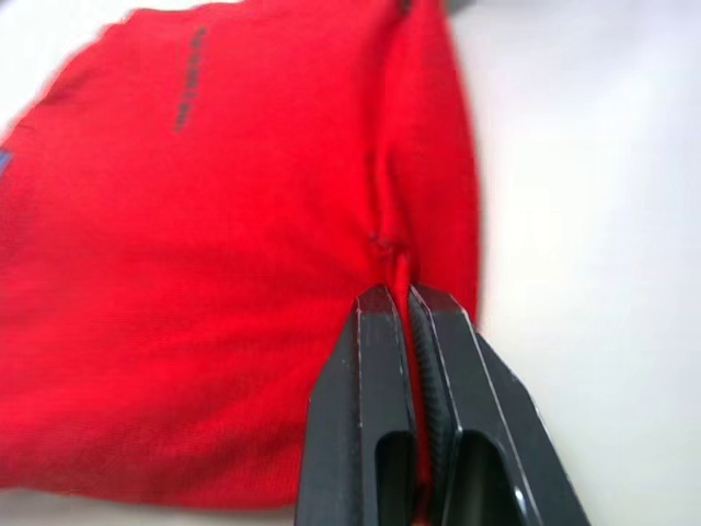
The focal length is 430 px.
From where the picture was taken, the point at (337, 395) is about 6.4 centimetres away.
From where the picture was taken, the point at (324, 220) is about 11.5 centimetres away.
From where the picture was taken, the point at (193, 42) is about 17.8 centimetres away.
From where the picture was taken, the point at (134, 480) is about 9.5 centimetres away.
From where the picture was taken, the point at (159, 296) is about 11.6 centimetres away.
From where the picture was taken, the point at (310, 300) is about 10.5 centimetres away.
